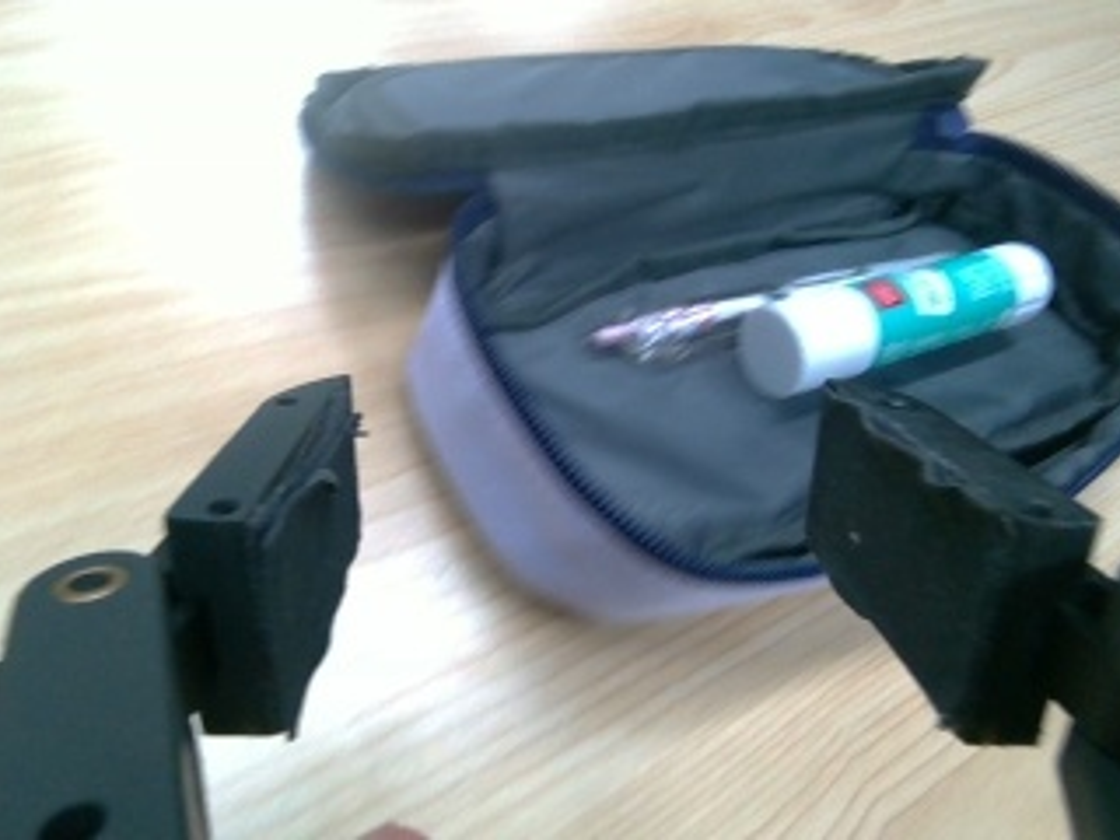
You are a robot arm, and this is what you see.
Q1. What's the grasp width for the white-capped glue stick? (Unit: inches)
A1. 0.9 in.

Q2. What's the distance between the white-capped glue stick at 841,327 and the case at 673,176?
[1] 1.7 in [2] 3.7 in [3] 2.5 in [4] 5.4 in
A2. 3

